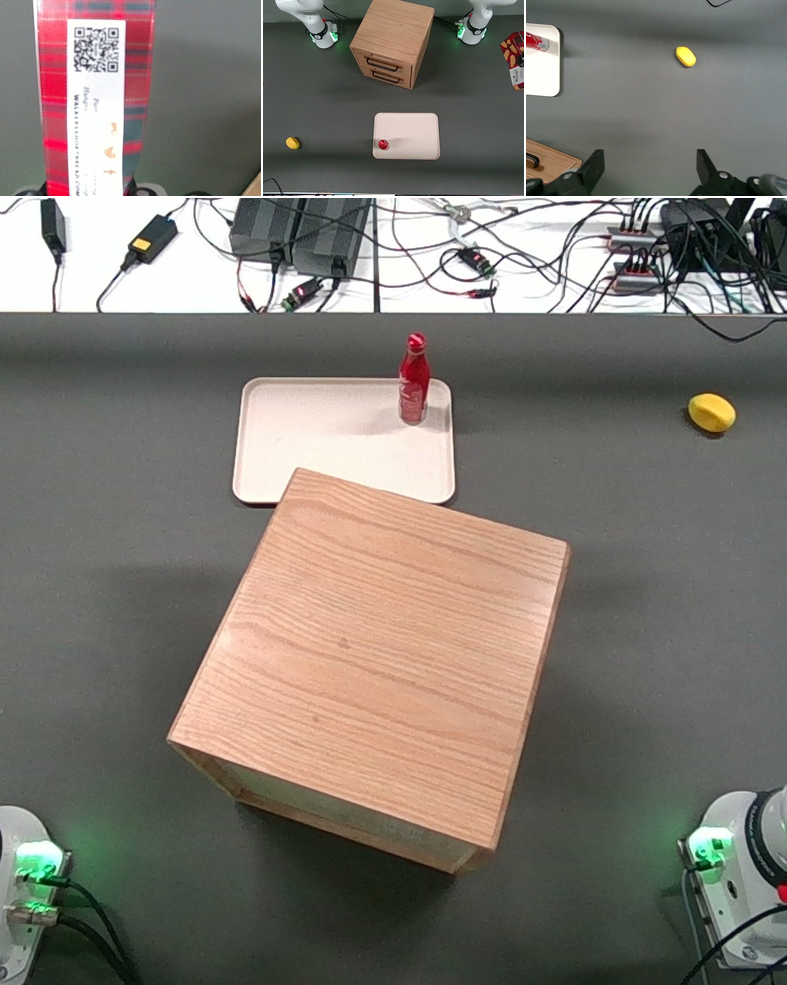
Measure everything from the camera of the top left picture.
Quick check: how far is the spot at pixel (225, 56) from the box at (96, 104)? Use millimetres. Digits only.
520
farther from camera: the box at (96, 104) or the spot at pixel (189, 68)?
spot at pixel (189, 68)
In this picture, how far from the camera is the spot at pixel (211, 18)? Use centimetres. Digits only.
55.2
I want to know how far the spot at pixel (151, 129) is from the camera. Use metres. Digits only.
0.655
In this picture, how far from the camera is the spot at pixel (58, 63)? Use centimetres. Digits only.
10.1
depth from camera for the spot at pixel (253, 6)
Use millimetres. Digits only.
541
